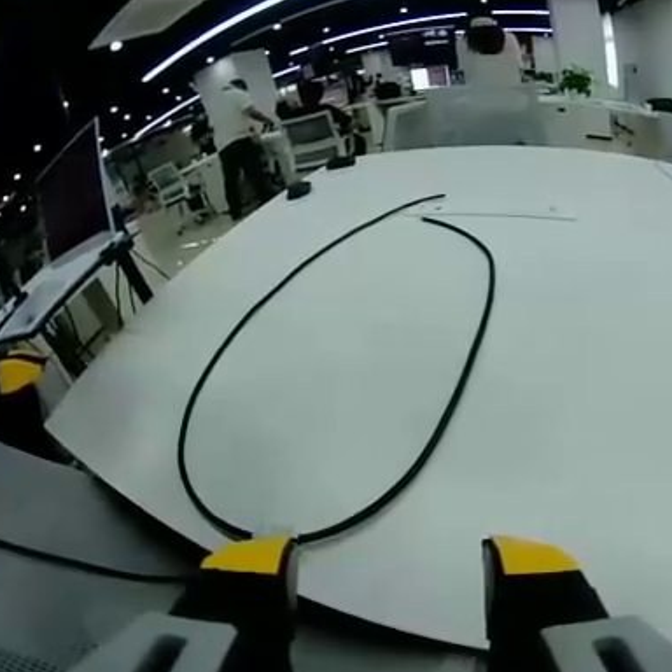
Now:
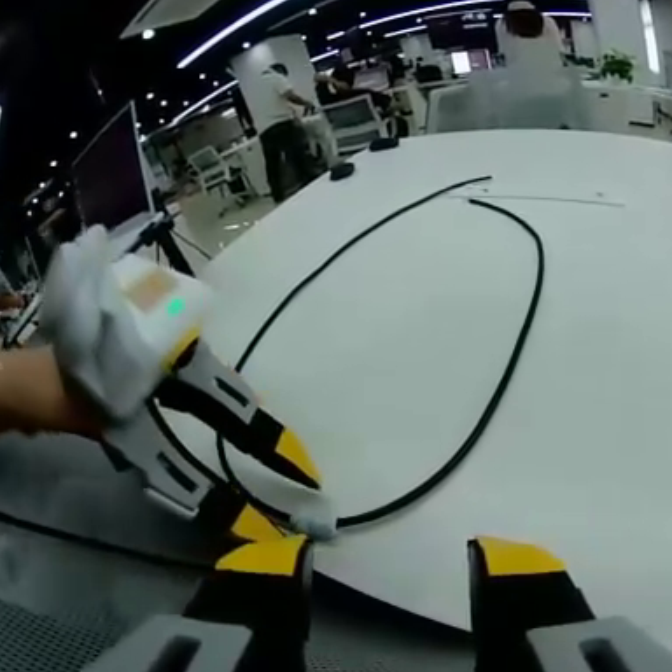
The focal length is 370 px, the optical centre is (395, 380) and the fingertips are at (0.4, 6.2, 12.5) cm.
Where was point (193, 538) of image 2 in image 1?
[163, 554]
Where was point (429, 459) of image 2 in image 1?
[386, 474]
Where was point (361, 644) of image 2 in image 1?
[320, 657]
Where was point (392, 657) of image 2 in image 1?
[352, 668]
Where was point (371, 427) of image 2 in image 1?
[327, 445]
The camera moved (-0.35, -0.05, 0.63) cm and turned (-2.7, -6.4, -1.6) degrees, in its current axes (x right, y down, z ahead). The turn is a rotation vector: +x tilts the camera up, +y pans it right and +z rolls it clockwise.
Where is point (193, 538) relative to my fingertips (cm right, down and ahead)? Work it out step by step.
In image 1: (163, 554)
Lens distortion: too large to triangulate
Estimated depth ≈ 23.9 cm
Right of the camera ≈ -15.8 cm
Down from the camera ≈ 12.3 cm
From the fingertips = (right, down, depth) - fingertips = (-15.8, 12.3, 23.9) - (0.4, 6.2, 12.5) = (-16.2, 6.1, 11.4) cm
Between the fingers? no
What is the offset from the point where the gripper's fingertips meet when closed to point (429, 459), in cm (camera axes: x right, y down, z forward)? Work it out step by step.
In image 1: (386, 474)
Lens distortion: small
Corrected for the turn = (386, 474) rotated by (2.7, 6.4, 1.6) degrees = (425, 456)
Parallax in x = 425 - 429 = -4 px, too small to triangulate
Estimated depth ≈ 25.3 cm
Right of the camera = (x - centre x) * depth / focal length = (429 - 395) * 25.3 / 370 = 2.3 cm
Down from the camera = (y - centre y) * depth / focal length = (459 - 380) * 25.3 / 370 = 5.4 cm
From the fingertips = (right, down, depth) - fingertips = (2.3, 5.4, 25.3) - (0.4, 6.2, 12.5) = (1.9, -0.8, 12.8) cm
Between the fingers? no
